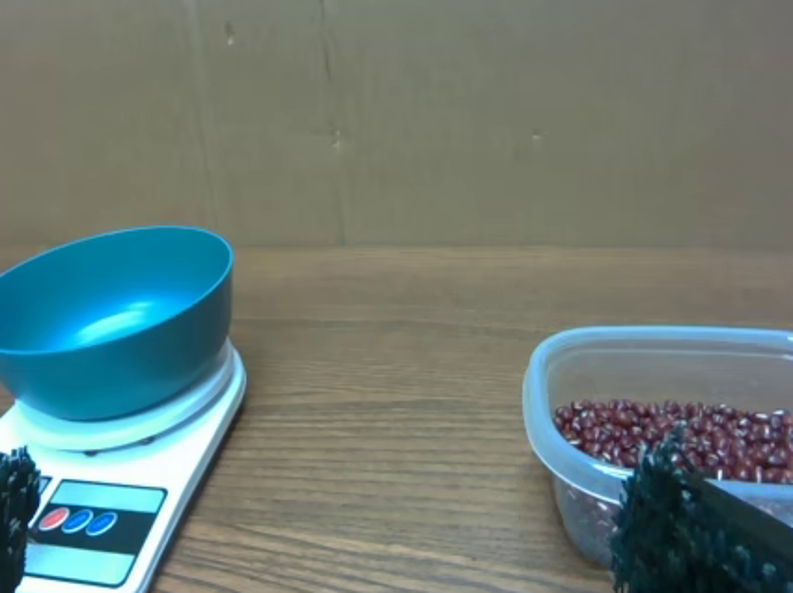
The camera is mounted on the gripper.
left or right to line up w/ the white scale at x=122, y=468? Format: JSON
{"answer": "left"}
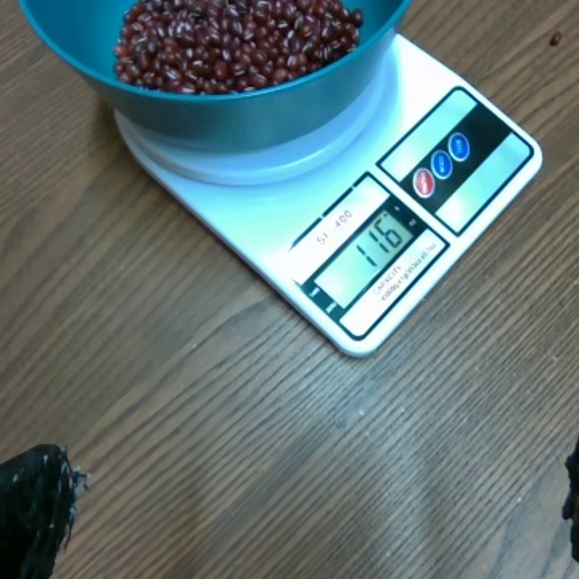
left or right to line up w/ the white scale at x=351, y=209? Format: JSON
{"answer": "right"}
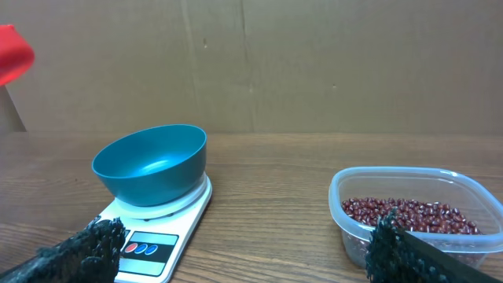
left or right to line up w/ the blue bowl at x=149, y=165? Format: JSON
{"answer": "left"}
